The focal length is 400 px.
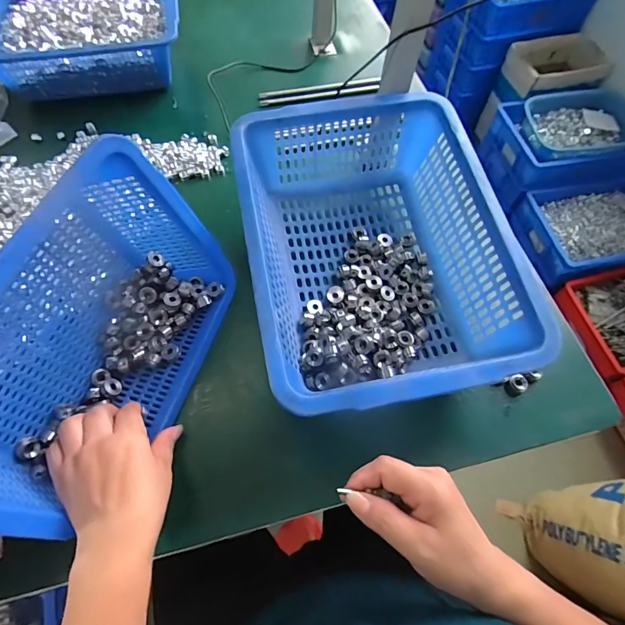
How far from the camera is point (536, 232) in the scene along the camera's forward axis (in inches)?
56.08

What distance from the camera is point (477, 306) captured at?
0.45 m

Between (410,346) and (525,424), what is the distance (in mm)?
147

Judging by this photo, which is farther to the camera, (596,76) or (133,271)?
(596,76)

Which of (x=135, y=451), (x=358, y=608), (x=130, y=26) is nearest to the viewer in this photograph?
(x=358, y=608)

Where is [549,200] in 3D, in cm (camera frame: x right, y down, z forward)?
(86.2, -40.8, 145.6)

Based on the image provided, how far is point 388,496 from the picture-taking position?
0.31 metres

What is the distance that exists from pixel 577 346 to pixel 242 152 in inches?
17.55

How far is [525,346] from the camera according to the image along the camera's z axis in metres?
0.39

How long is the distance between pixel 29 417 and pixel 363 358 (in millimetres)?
338

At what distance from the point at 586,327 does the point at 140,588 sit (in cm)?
135.2

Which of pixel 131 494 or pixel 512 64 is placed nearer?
pixel 131 494

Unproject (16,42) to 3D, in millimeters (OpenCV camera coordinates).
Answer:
(-472, -430, 619)

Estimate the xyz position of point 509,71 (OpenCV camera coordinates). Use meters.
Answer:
(0.786, -0.966, 1.586)

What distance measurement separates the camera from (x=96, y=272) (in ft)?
1.41

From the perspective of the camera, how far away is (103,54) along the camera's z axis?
600mm

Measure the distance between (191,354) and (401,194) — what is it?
0.36m

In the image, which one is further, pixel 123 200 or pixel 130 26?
pixel 130 26

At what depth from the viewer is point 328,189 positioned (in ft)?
1.82

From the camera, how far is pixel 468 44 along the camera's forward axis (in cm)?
159.3

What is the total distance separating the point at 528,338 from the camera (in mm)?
384

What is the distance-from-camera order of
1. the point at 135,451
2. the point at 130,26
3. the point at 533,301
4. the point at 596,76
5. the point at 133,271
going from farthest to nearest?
the point at 596,76
the point at 130,26
the point at 133,271
the point at 533,301
the point at 135,451

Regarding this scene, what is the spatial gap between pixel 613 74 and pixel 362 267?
1.64 m
